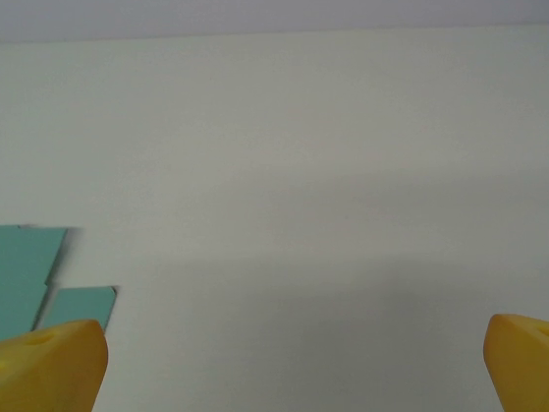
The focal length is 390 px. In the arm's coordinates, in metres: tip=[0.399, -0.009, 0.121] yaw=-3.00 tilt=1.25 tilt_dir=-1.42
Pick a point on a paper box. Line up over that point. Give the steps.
Paper box: at (13, 270)
Going straight down, the gripper lands: below the image
Offset right in the image ~ -0.176 m
Offset up in the image ~ 0.090 m
Image right, in the arm's axes = (cos(yaw), sin(yaw)) = (cos(-3.00), sin(-3.00)) = (-0.990, -0.141)
Image up, in the arm's axes = (-sin(yaw), cos(yaw)) = (0.141, -0.990)
Move = offset right * image right + offset up * image up = -0.176 * (-0.990, -0.141) + 0.090 * (0.141, -0.990) = (0.187, -0.064) m
New position = tip + move = (0.399, -0.009) + (0.187, -0.064) = (0.586, -0.073) m
Length of the move = sqrt(0.187**2 + (-0.064)**2) = 0.198 m
Already lined up (within 0.02 m)? 0.198 >= 0.02, so no
